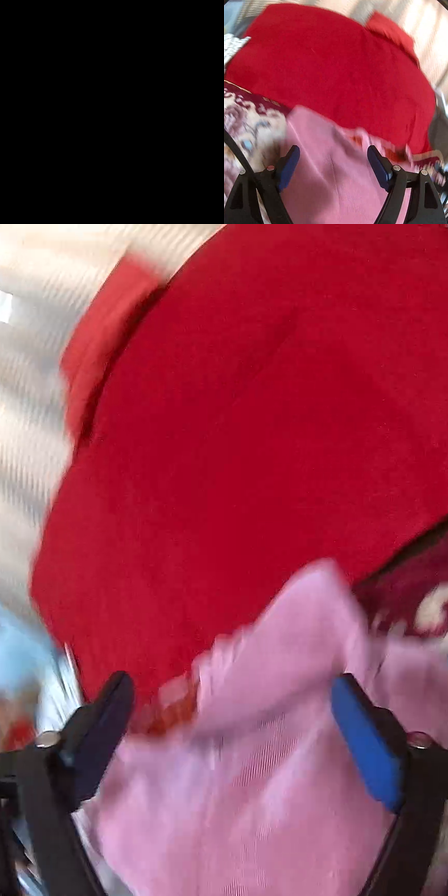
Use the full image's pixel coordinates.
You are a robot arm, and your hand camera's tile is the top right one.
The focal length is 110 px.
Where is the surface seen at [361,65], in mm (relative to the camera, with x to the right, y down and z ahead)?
(115, -213, 437)

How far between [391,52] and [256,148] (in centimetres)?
69.3

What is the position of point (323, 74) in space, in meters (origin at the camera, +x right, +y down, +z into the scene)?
(-0.050, -0.154, 0.409)

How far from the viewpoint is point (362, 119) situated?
0.443 meters

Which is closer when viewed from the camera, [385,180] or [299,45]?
[385,180]

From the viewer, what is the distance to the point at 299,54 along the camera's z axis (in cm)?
38.6

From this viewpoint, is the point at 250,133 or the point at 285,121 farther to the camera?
the point at 285,121

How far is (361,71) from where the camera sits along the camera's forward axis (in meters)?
0.439

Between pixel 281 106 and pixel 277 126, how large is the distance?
0.337 feet

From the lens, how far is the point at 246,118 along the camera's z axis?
0.760ft

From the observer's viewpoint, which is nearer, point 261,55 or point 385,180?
point 385,180

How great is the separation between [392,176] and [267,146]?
0.252 m

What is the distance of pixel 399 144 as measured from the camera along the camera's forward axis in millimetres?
478

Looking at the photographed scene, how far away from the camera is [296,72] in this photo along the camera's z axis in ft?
1.265

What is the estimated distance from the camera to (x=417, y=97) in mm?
504

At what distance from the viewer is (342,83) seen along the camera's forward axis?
42.6cm

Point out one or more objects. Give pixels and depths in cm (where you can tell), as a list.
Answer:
- pink garment (333, 172)
- black cable (224, 132)
- large red cloth (330, 65): 41.3 cm

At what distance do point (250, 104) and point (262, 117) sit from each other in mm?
93
